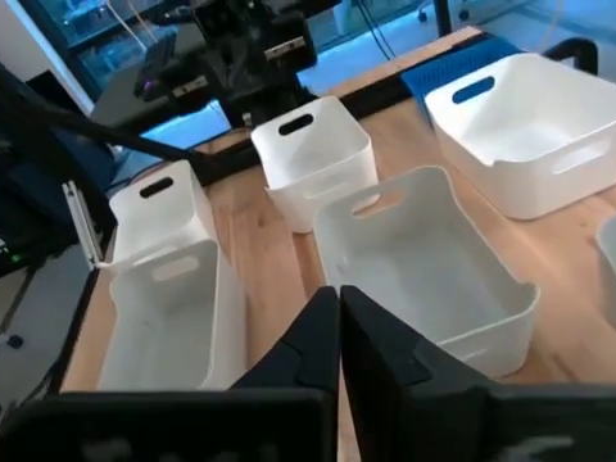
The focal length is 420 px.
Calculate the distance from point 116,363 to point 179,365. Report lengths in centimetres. A string stretched from point 116,363 to point 179,365 would measure 6.3 cm.
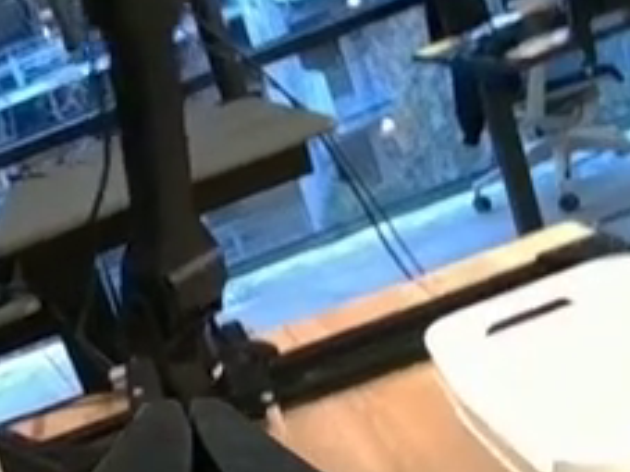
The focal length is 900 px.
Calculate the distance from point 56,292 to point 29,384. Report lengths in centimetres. A string stretched from point 56,292 to point 29,384 would measure 14.2 cm.
